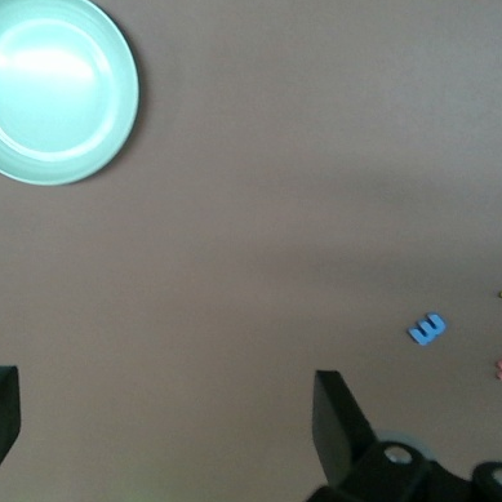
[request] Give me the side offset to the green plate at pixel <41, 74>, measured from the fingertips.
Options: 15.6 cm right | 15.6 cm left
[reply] 15.6 cm left
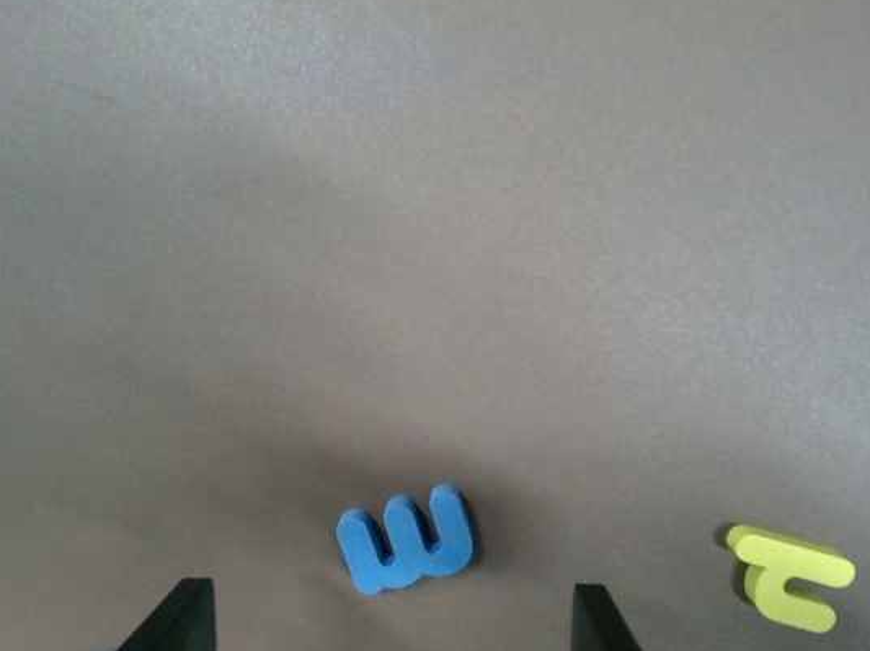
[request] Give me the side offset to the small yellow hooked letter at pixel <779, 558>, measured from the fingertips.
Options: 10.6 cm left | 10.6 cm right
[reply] 10.6 cm right
